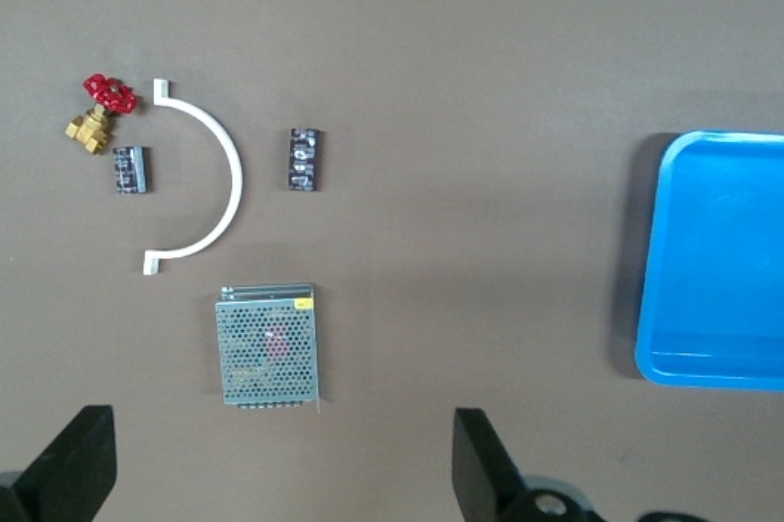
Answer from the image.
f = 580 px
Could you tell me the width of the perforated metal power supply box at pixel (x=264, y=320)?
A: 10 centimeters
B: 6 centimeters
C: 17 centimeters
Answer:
A: 10 centimeters
